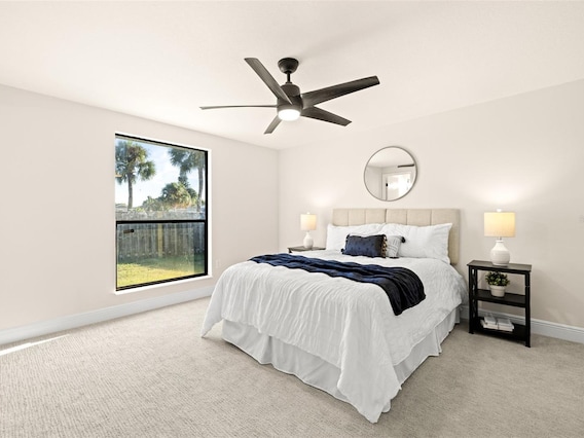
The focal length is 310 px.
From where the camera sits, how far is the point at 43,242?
10.6 feet

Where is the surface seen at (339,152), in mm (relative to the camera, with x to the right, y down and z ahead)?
(778, -1084, 5003)

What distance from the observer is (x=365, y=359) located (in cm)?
197

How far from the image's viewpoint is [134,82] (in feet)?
9.71

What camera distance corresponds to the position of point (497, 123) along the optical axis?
3.52 m

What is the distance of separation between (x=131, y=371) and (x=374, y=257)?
8.92 feet

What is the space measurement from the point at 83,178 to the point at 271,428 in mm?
3362

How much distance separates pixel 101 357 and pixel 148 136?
2763 mm

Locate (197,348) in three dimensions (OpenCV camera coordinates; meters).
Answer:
(-0.90, 1.24, 2.91)

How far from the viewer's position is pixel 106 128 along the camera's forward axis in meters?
3.71

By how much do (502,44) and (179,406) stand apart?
3541mm

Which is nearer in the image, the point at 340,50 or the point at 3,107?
the point at 340,50

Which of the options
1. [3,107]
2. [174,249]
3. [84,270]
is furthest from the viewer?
[174,249]

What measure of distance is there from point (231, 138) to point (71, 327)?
341 cm

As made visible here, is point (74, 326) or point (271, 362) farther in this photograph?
point (74, 326)

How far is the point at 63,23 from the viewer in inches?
81.2

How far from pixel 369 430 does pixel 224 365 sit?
1285 millimetres

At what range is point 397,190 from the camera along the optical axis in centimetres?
436

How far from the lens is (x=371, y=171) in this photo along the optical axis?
4.60m

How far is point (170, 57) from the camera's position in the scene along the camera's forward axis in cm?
251

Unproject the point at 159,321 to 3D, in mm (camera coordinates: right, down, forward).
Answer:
(-1599, 1237, 3660)

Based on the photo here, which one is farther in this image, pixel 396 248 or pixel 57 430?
pixel 396 248

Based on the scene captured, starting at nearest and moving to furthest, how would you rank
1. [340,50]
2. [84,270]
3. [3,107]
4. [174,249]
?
[340,50] < [3,107] < [84,270] < [174,249]
